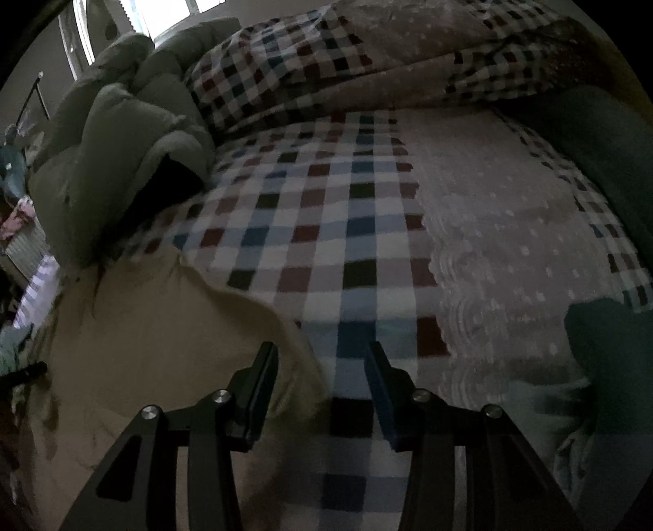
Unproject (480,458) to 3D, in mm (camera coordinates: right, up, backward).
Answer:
(49, -54, -52)

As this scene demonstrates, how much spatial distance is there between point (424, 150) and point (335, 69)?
0.21 meters

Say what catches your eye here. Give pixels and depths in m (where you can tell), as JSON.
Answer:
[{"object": "grey-green jacket", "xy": [123, 163], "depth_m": 0.221}, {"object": "bedspread", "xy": [327, 229], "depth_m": 0.210}, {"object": "folded checked quilt", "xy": [367, 53]}]

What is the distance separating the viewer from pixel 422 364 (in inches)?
5.23

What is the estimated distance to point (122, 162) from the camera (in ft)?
0.72

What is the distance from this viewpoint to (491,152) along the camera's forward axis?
25.5 cm

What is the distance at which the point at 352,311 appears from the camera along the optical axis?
162 millimetres

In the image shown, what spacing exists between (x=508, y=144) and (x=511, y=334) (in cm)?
33.5

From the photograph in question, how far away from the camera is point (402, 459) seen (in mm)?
109

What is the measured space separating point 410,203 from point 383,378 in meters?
0.17

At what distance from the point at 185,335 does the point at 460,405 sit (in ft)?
0.64

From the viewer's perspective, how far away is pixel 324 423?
0.13 m

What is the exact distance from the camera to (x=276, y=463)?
119mm

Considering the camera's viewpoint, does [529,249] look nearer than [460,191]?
Yes

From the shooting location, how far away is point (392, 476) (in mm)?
105

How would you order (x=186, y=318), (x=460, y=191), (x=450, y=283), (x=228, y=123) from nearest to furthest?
1. (x=450, y=283)
2. (x=186, y=318)
3. (x=460, y=191)
4. (x=228, y=123)

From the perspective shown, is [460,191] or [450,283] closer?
[450,283]

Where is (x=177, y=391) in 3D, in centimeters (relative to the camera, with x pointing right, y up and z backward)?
(-10.3, -7.6, -14.6)
